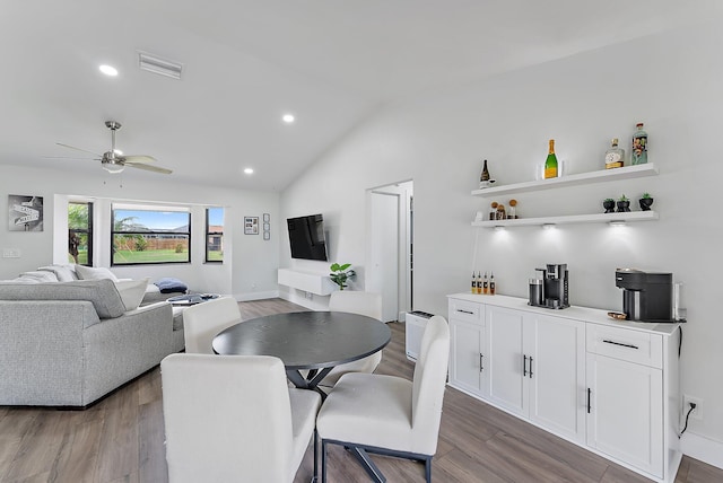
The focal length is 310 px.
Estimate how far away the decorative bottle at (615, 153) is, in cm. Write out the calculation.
Endpoints: (614, 138), (614, 168)
Physical span ≈ 21.6 cm
Span in the image = 168 − 138 = 30 px
Distance from the camera = focal length × physical span / span in the image = 310 × 21.6 / 30 = 223.2 cm
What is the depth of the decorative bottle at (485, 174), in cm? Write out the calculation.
Endpoints: (487, 159), (482, 188)
Physical span ≈ 28.5 cm
Span in the image = √((487 − 482)² + (188 − 159)²) = 29 px
Distance from the camera = focal length × physical span / span in the image = 310 × 28.5 / 29 = 304.7 cm
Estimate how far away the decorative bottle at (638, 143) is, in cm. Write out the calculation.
Endpoints: (639, 122), (639, 164)
Physical span ≈ 29.0 cm
Span in the image = 164 − 122 = 42 px
Distance from the camera = focal length × physical span / span in the image = 310 × 29.0 / 42 = 214.0 cm
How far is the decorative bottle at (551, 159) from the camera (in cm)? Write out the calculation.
Endpoints: (551, 139), (551, 178)
Physical span ≈ 32.2 cm
Span in the image = 178 − 139 = 39 px
Distance from the camera = focal length × physical span / span in the image = 310 × 32.2 / 39 = 255.9 cm
